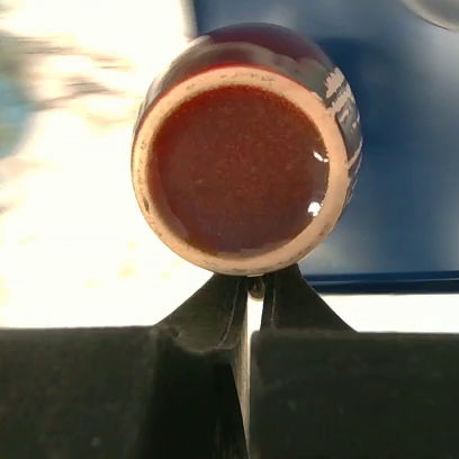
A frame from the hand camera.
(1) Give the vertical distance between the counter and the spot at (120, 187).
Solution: 0.0 centimeters.
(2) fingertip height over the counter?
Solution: 10.2 centimeters.
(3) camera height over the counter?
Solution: 23.2 centimeters.
